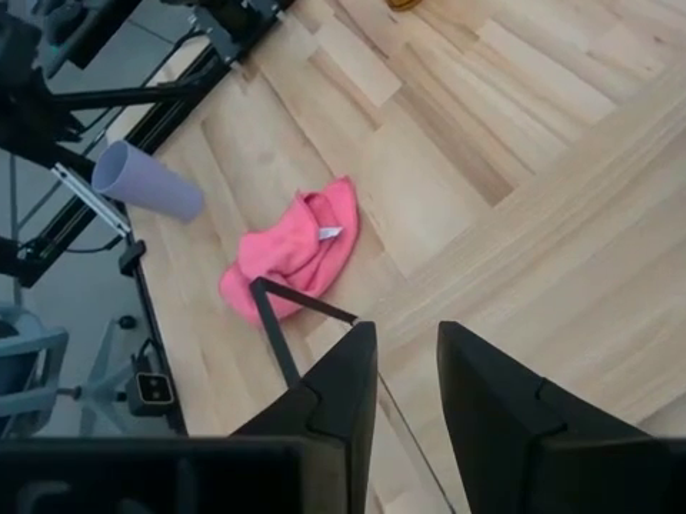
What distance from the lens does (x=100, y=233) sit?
85.5cm

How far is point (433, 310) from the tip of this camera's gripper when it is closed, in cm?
29.7

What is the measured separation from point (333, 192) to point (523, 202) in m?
0.236

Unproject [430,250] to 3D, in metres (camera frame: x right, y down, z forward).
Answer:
(0.090, -0.006, 0.466)

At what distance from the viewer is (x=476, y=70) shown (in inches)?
19.99

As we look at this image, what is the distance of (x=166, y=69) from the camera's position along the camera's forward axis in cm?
90.3

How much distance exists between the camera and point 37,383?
5.337ft

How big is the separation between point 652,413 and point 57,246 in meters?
0.960

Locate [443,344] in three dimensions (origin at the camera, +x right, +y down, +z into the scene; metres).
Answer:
(0.022, 0.019, 0.101)

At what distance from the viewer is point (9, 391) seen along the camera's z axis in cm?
159.5

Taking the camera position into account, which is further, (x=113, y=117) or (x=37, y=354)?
(x=37, y=354)

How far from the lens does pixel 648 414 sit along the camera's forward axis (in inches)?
11.38

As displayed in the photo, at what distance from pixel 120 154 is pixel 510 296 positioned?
0.524 metres

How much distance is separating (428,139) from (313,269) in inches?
7.62

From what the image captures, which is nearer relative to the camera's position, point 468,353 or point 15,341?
point 468,353

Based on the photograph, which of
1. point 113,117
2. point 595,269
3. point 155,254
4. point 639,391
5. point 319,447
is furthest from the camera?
point 113,117

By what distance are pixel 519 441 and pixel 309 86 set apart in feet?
2.147

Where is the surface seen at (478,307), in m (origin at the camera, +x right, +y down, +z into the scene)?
(0.112, 0.042, 0.376)

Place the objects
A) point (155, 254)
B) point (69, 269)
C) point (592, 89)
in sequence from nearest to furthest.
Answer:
point (592, 89)
point (155, 254)
point (69, 269)

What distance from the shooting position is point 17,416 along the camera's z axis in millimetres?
1592

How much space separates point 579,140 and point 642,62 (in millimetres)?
121

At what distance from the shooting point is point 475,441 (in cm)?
8.2

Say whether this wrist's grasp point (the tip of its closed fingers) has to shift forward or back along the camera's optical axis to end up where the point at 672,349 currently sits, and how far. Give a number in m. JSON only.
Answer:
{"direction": "forward", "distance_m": 0.184}

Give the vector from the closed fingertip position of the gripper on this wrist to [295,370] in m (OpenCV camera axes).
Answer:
(-0.046, 0.051, 0.180)

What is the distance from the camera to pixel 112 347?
196.4 cm

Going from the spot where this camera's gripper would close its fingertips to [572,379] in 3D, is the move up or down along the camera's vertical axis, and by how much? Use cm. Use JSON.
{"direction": "down", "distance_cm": 6.8}

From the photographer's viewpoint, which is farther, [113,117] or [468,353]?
[113,117]
